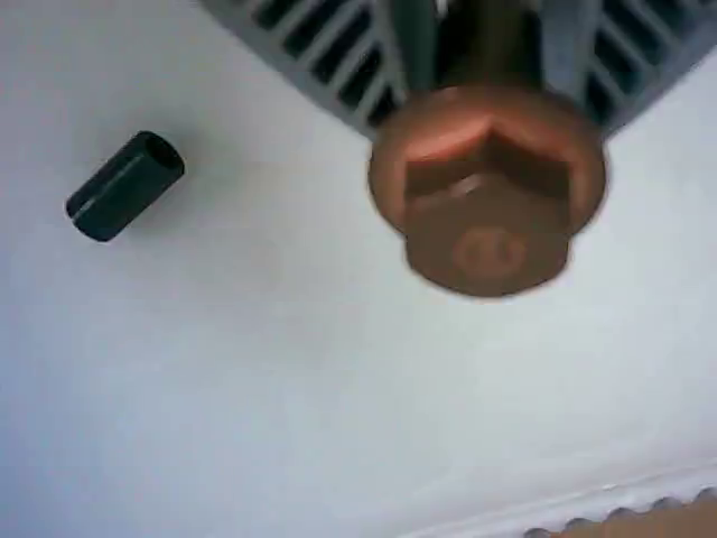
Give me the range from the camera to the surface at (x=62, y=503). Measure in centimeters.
27.7 cm

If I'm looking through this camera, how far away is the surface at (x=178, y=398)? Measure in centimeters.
29.2 cm

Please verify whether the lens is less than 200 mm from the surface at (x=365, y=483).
no

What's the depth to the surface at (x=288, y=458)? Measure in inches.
11.4 in

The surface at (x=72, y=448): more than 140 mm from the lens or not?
yes

